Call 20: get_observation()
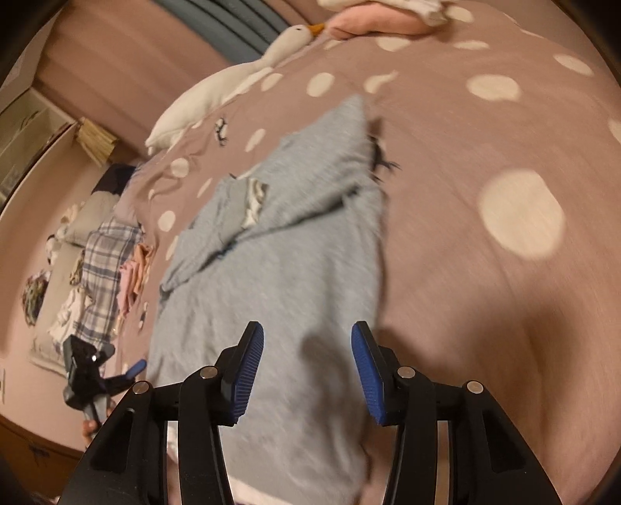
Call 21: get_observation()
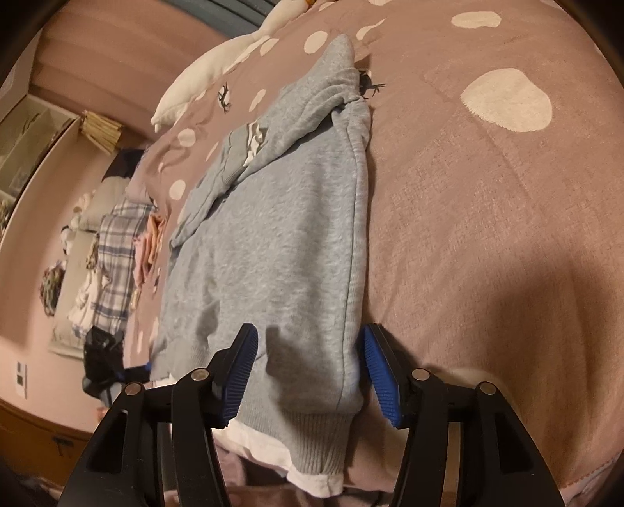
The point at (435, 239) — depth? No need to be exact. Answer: About 94 millimetres.
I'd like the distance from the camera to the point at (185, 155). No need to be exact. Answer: About 637 millimetres.
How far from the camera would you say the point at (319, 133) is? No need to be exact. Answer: About 174 millimetres.
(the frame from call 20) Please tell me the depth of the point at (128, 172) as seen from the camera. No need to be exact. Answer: About 1197 millimetres.
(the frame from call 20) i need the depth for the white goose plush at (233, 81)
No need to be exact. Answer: About 616 millimetres.
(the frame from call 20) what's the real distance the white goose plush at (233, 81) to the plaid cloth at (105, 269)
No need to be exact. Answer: About 929 millimetres.
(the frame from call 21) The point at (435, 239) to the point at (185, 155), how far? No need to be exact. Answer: About 792 millimetres.
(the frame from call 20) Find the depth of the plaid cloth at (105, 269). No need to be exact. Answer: About 773 millimetres.
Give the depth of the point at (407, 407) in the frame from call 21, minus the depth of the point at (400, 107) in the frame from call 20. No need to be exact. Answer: -156 millimetres.
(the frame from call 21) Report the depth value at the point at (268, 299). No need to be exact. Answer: About 141 millimetres.
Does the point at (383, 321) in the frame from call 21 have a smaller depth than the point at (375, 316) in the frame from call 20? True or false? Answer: True.
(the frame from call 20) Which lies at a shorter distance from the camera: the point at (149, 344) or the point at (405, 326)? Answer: The point at (405, 326).
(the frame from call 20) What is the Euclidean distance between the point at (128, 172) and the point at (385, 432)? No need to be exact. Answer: About 1838 millimetres.
